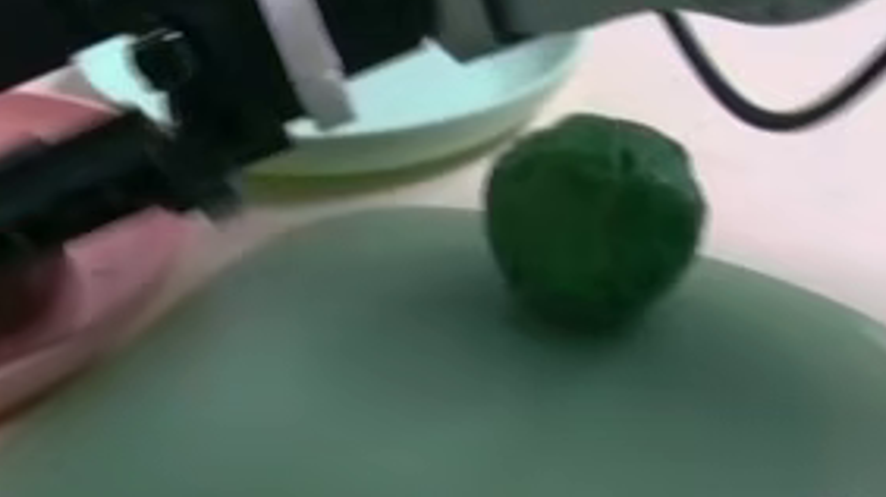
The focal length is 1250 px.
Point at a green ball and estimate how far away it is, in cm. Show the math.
Position in the image: (595, 206)
Edges: (494, 259), (695, 187)
Size in pixels = √((695 - 494)² + (259 - 187)²) = 214 px
True size ≈ 5.5 cm
Depth = focal length · true size / size in pixels = 1250 · 5.5 / 214 = 32.1 cm
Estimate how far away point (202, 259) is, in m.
0.39
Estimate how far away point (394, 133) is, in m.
0.41
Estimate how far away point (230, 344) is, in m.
0.35
